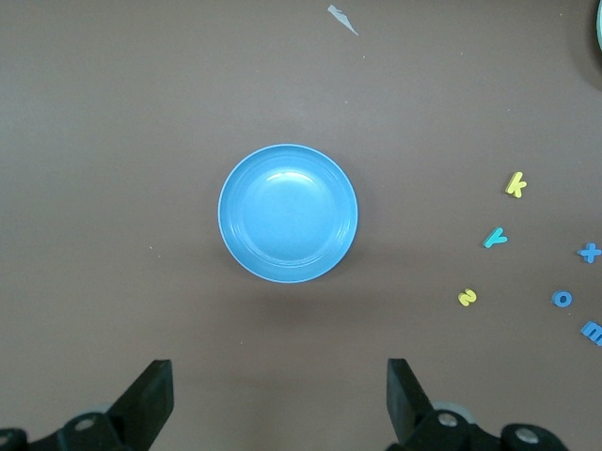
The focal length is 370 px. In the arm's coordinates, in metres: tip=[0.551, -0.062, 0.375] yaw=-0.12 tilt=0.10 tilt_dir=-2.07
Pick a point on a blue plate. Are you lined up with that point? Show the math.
Blue plate: at (288, 213)
Going straight down, the gripper lands at: (306, 226)
Error right in the image ~ -0.026 m
Error up in the image ~ 0.019 m
Image right, in the arm's axes = (cos(yaw), sin(yaw)) = (cos(-0.12), sin(-0.12)) = (0.993, -0.120)
Image up, in the arm's axes = (-sin(yaw), cos(yaw)) = (0.120, 0.993)
Move = error right * image right + error up * image up = -0.026 * (0.993, -0.120) + 0.019 * (0.120, 0.993) = (-0.024, 0.022) m
New position = tip + move = (0.551, -0.062) + (-0.024, 0.022) = (0.527, -0.040) m
Length of the move = sqrt((-0.024)**2 + 0.022**2) = 0.033 m
Lined up (within 0.02 m)? 0.033 >= 0.02, so no
